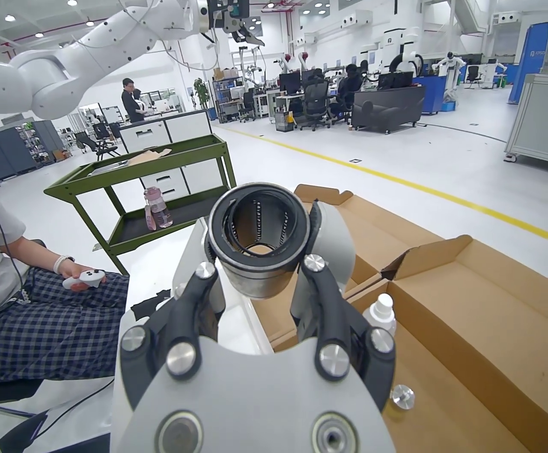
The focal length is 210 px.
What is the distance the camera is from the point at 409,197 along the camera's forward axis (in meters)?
1.67

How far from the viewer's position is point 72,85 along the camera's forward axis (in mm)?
397

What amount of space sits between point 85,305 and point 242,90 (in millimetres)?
6188

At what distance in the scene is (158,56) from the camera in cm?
523.6

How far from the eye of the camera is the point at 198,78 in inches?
216.73

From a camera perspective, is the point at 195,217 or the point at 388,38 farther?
the point at 388,38

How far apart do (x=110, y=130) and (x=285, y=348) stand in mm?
6362

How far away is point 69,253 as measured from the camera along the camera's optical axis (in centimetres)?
175.1

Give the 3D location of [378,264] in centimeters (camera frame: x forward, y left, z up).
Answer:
(35.1, -19.6, -7.9)

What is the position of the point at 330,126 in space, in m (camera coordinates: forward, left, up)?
(4.185, -1.339, 1.926)

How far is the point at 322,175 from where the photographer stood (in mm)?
2262

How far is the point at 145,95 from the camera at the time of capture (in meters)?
5.33

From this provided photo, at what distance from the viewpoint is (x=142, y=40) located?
0.41 metres

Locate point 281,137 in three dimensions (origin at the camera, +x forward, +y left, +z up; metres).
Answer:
(3.969, -0.283, 1.580)

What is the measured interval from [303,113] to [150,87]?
4383mm

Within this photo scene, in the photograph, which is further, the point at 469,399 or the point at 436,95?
the point at 436,95

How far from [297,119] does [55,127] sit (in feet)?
19.28

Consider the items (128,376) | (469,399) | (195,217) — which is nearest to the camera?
(128,376)

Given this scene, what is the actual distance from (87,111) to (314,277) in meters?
7.10

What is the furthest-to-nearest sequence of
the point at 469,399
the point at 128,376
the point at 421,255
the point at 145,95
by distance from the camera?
the point at 145,95
the point at 421,255
the point at 469,399
the point at 128,376

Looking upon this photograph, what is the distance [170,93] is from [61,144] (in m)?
2.94

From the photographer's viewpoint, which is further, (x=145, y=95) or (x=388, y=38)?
(x=145, y=95)

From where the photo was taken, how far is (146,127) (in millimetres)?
1649
